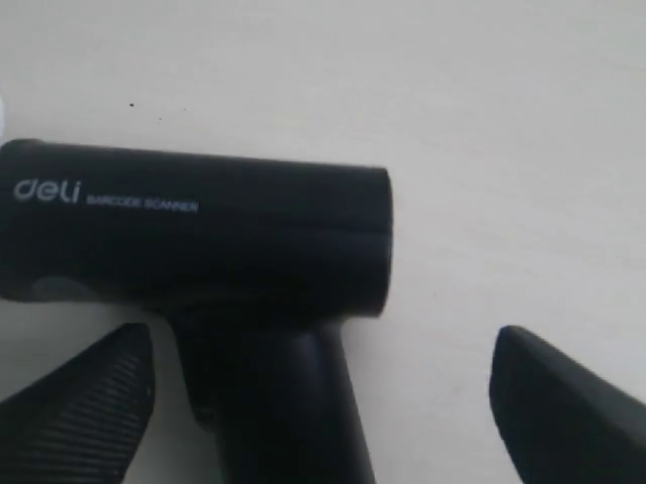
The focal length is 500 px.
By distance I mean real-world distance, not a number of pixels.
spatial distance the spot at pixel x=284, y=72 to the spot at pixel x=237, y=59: 2 centimeters
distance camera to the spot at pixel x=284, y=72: 20 centimeters
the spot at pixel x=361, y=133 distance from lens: 19 centimeters
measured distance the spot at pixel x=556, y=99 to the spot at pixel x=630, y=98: 3 centimeters
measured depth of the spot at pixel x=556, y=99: 19 centimeters
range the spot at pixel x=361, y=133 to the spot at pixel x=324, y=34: 5 centimeters
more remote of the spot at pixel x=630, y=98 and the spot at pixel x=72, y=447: The spot at pixel x=630, y=98
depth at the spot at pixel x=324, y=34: 21 centimeters
